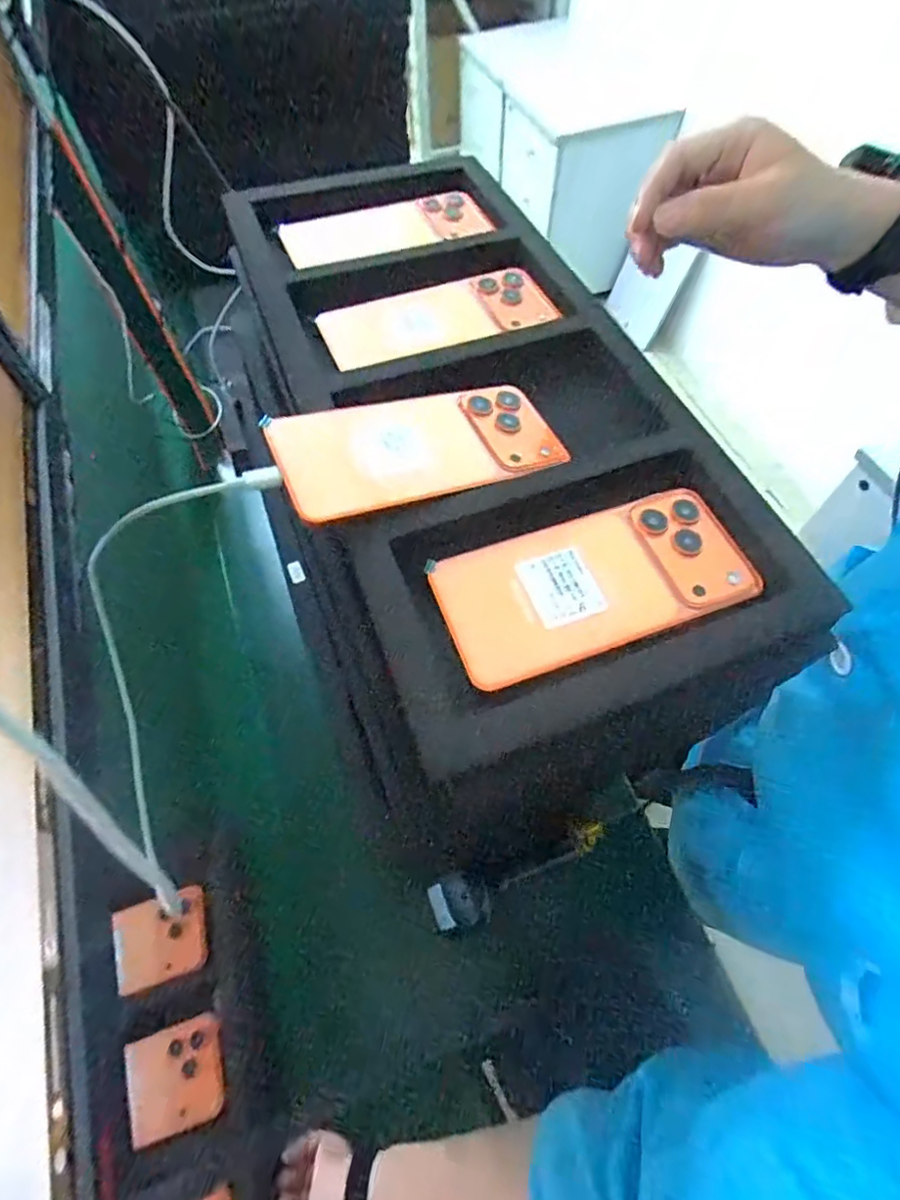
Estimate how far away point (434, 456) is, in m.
0.308
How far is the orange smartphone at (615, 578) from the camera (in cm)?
29.1
